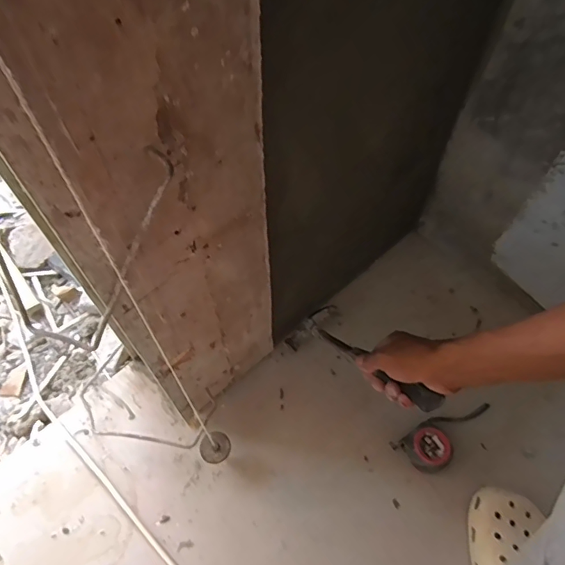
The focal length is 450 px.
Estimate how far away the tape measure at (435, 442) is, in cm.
64.3
